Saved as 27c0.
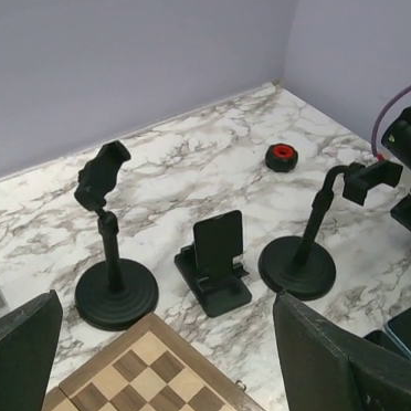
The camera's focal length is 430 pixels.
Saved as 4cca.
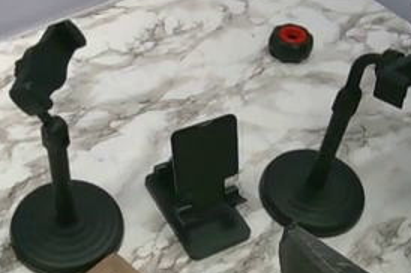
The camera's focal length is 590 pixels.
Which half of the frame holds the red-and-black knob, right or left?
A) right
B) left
A
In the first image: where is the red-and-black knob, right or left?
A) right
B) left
A
